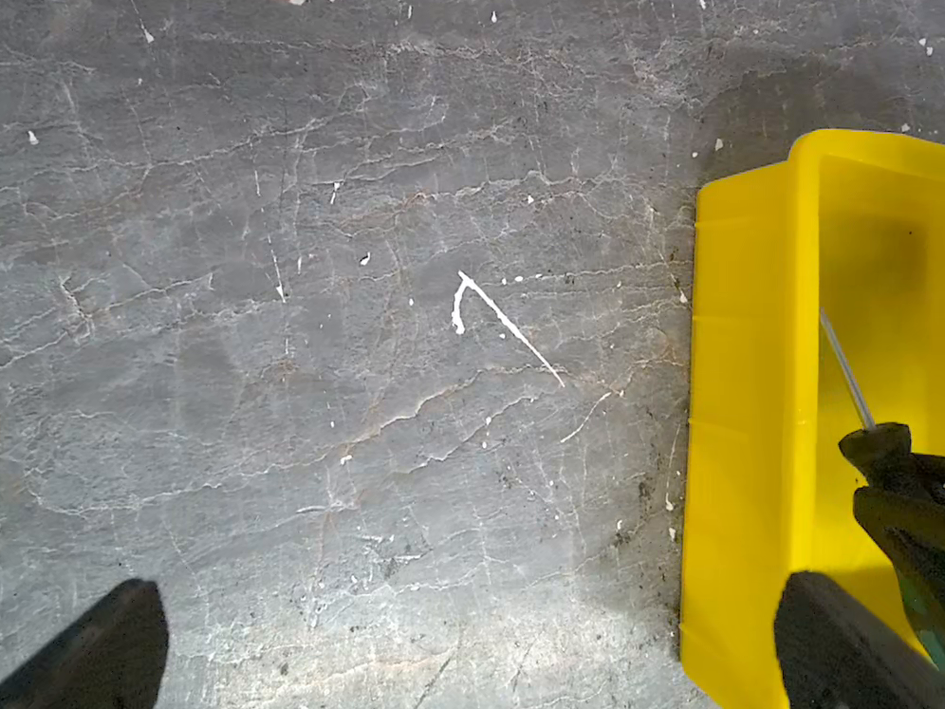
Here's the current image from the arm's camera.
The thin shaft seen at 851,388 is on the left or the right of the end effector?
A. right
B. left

A. right

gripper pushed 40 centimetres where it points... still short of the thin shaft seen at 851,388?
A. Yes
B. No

B. No

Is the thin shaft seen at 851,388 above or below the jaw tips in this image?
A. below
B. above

B. above

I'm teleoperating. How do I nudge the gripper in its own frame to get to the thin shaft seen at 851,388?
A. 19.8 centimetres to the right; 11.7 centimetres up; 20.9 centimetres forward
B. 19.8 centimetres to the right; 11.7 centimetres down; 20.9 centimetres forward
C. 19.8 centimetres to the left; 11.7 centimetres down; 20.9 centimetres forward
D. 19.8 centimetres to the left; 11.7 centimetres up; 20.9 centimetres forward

B. 19.8 centimetres to the right; 11.7 centimetres down; 20.9 centimetres forward

